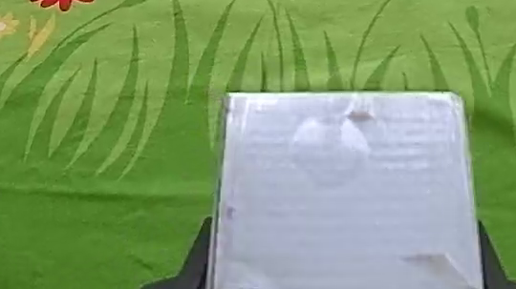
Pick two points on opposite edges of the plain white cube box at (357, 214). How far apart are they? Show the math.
Real size: about 4.3 cm
Opposite edges: (215, 214), (475, 214)
Size in the image = 475 - 215 = 260 px
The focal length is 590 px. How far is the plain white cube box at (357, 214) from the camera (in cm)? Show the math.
Distance from the camera = focal length * real size / size in the image = 590 * 4.3 / 260 = 9.8 cm
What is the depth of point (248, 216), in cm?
9.4
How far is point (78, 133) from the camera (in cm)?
20.7
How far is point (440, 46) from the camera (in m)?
0.230
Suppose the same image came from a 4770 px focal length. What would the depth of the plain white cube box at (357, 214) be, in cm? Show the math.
Distance from the camera = focal length * real size / size in the image = 4770 * 4.3 / 260 = 78.9 cm
